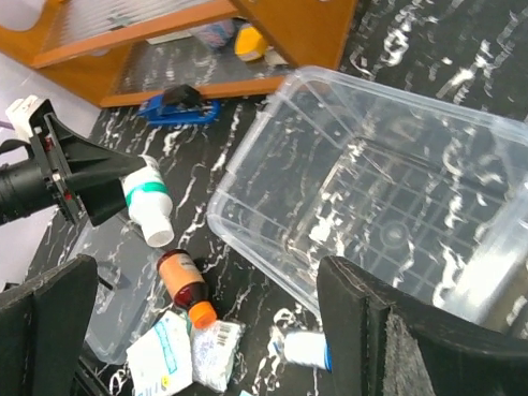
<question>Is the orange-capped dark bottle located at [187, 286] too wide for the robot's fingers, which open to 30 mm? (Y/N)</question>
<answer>Y</answer>
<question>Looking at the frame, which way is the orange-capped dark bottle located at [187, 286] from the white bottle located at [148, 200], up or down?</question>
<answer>down</answer>
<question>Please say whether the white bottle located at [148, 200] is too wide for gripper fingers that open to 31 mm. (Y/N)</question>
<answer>Y</answer>
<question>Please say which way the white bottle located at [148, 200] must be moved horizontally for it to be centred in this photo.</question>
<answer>right</answer>
